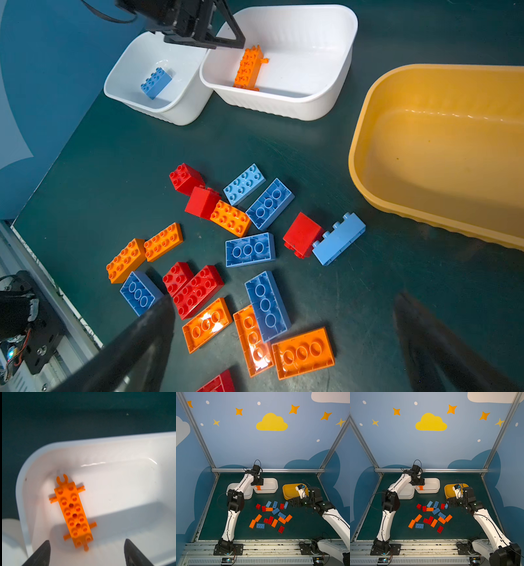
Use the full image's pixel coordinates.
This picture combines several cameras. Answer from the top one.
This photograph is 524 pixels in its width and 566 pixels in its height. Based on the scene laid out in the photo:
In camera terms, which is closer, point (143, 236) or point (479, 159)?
point (479, 159)

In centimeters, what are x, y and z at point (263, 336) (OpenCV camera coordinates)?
(0.3, 15.0, 25.9)

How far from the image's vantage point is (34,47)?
51.3cm

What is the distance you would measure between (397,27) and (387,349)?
435 mm

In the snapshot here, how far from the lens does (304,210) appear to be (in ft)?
1.013

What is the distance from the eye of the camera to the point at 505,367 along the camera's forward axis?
19.2 cm

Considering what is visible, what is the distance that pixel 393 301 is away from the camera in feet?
0.781

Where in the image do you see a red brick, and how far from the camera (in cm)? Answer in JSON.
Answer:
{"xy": [301, 234], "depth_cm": 26.9}

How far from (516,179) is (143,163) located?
58.0 centimetres

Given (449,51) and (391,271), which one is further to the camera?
(449,51)

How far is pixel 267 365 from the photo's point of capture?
0.857 feet

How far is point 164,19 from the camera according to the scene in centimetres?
27.1

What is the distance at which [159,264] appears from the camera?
0.374 m

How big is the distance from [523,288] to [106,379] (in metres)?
0.329

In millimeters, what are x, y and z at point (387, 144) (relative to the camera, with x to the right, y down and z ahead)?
(172, -65, 287)

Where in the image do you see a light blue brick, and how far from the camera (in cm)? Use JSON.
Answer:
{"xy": [339, 239], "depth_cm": 24.9}

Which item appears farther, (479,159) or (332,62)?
(332,62)

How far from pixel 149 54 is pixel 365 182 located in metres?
0.549

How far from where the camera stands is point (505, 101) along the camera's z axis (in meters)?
0.225
